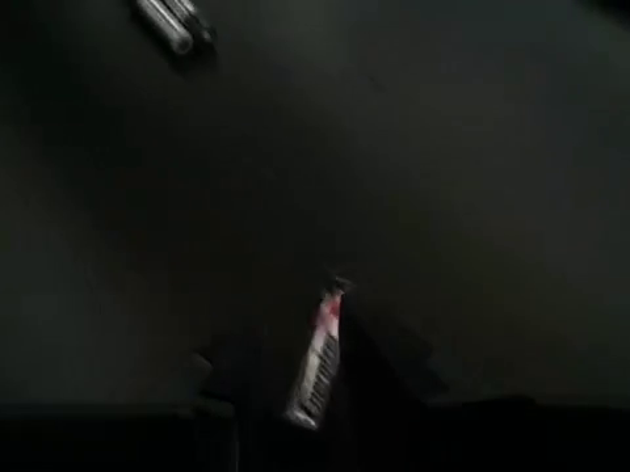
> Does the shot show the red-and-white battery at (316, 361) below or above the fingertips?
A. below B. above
A
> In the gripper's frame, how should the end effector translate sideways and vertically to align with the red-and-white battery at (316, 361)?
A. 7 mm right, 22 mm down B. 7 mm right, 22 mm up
A
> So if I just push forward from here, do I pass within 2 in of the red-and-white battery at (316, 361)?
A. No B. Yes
B
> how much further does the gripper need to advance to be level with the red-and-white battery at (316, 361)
9 mm
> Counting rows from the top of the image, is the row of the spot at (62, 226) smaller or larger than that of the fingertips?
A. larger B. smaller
B
